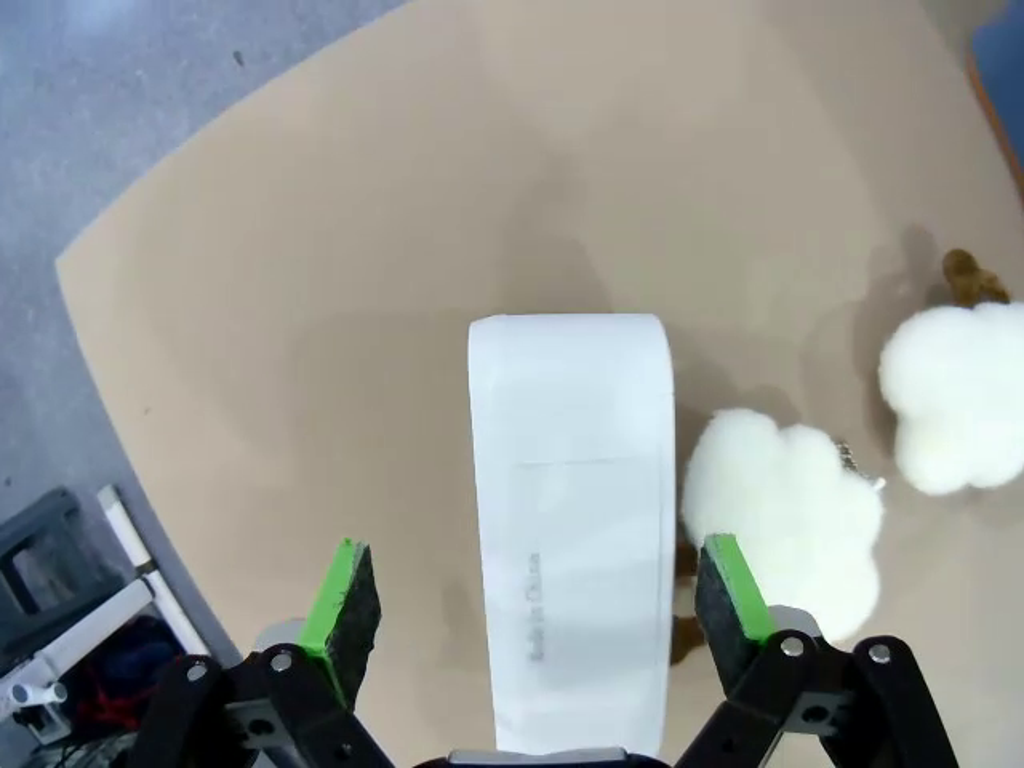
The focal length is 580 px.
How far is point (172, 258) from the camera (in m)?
0.195
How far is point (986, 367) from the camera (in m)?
0.155
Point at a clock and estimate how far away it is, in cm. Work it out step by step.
Pixel: (572, 530)
Endpoints: (479, 535), (672, 535)
Apparent span = 672 − 479 = 193 px
Actual span ≈ 4.6 cm
Depth = focal length × actual span ÷ apparent span = 580 × 4.6 ÷ 193 = 13.8 cm
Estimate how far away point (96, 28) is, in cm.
98.1
